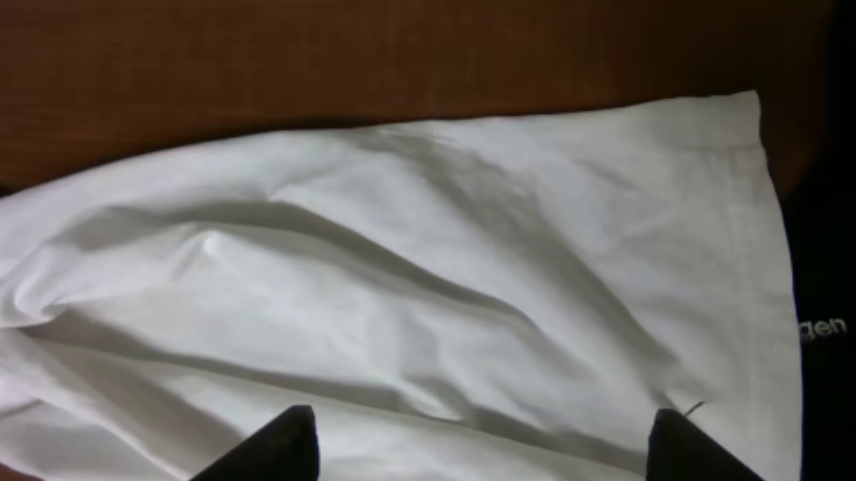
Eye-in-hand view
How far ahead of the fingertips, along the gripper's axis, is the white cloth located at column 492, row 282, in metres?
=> 0.162
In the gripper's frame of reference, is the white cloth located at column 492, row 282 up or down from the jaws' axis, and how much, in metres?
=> down by 0.055
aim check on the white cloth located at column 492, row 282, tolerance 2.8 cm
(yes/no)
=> no
